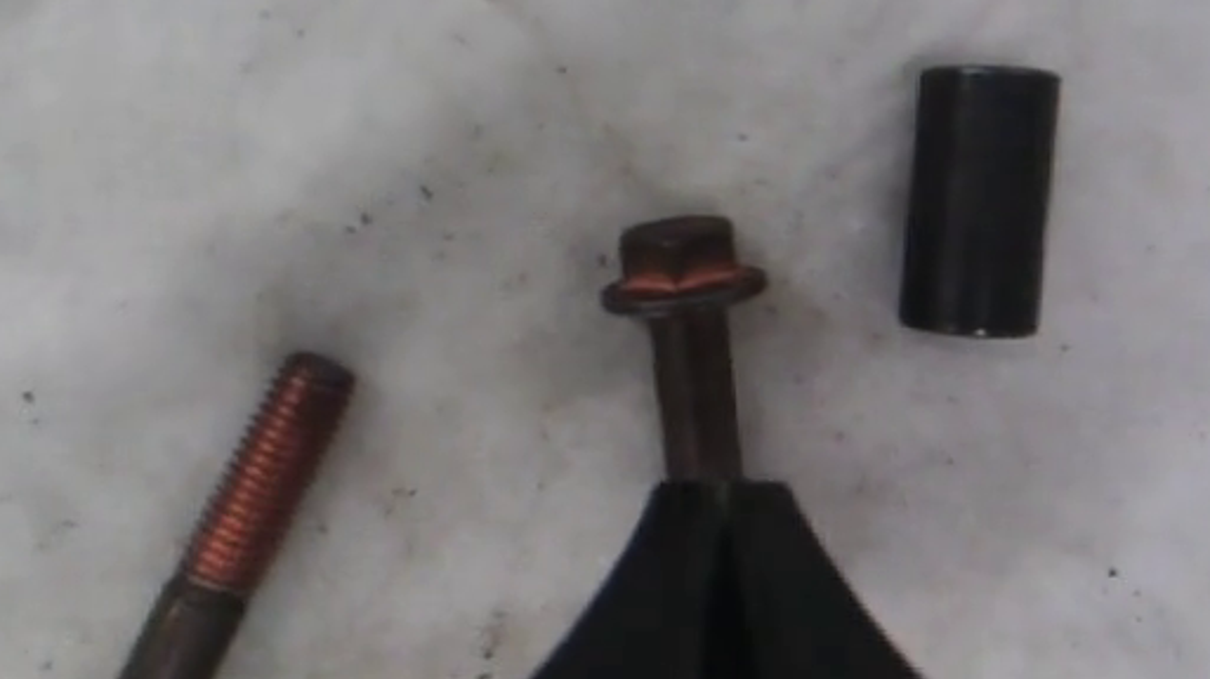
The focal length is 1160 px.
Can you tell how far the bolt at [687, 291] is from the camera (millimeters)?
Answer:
139
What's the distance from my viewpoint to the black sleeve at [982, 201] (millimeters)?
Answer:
145
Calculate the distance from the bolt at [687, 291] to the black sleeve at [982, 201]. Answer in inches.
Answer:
1.5
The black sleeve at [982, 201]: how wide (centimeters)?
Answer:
1.7
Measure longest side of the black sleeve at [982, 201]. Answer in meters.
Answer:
0.034
